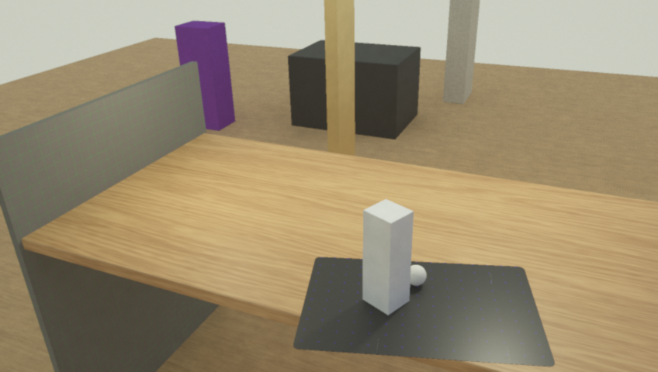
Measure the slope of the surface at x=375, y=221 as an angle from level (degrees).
89°

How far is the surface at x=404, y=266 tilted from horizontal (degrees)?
90°

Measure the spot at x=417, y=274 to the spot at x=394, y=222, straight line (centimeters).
18 centimeters

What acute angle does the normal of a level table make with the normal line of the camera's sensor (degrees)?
63°

